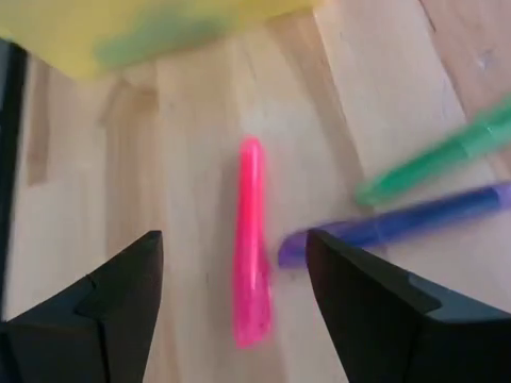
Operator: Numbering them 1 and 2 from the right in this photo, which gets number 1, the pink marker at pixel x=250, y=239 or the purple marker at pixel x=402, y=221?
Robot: The purple marker.
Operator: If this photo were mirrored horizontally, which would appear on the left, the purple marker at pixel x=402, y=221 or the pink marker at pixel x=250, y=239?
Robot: The purple marker.
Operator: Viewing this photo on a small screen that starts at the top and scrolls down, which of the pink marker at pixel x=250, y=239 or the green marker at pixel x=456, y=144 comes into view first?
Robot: The green marker.
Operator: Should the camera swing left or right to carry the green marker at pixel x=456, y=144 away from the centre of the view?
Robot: Left.
